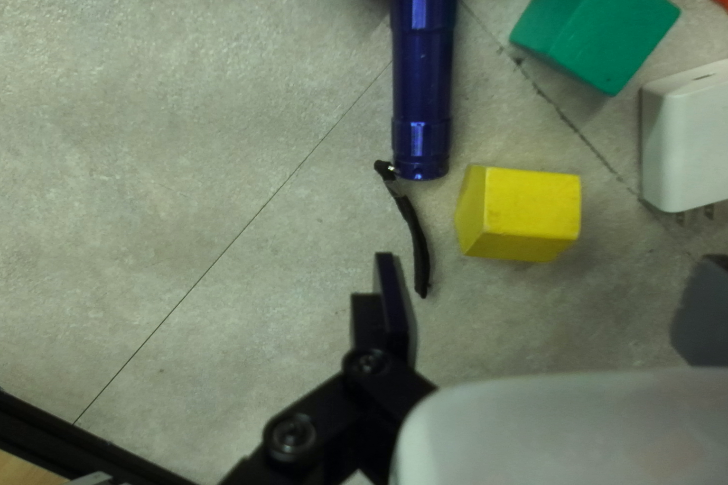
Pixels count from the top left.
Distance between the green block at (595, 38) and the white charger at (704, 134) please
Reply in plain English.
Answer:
Straight-line distance, the green block at (595, 38) to the white charger: 2.9 inches.
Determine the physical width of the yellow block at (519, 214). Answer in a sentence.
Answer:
The breadth of the yellow block at (519, 214) is about 2.0 inches.
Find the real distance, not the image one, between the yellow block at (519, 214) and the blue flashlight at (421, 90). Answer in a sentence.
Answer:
The straight-line distance between the yellow block at (519, 214) and the blue flashlight is 2.5 inches.
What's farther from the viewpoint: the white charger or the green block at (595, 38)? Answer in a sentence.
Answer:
Measured from the camera, the farther of the white charger and the green block at (595, 38) is the white charger.
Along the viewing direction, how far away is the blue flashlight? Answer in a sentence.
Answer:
The blue flashlight sits 7.5 inches from the camera.
